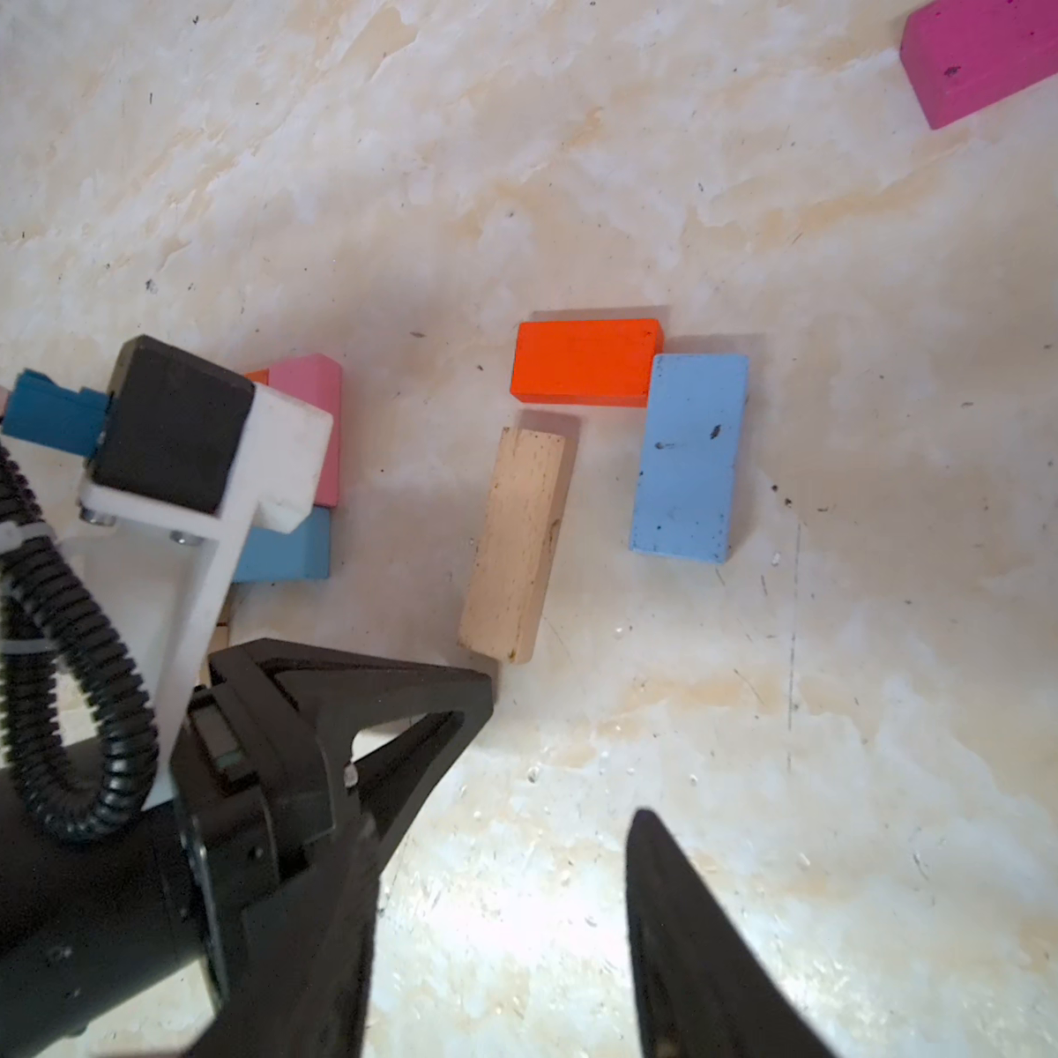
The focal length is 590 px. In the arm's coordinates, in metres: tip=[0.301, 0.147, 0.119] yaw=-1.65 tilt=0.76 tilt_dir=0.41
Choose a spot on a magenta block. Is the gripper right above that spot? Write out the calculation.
Magenta block: at (1030, 48)
Where the gripper would land: (629, 748)
Gap right in the picture ≈ 0.119 m
Gap up in the picture ≈ 0.180 m
Picture right, in the arm's axes = (cos(yaw), sin(yaw)) = (cos(-1.65), sin(-1.65)) = (-0.079, -0.997)
Picture up, in the arm's axes = (-sin(yaw), cos(yaw)) = (0.997, -0.079)
Move = gap right × picture right + gap up × picture up = 0.119 × (-0.079, -0.997) + 0.180 × (0.997, -0.079) = (0.170, -0.133) m
Goal = tip + move = (0.301, 0.147) + (0.170, -0.133) = (0.471, 0.014) m
Distance to move = √(0.170² + (-0.133)²) = 0.216 m
Lined up (within 0.02 m)? 0.216 ≥ 0.02, so no
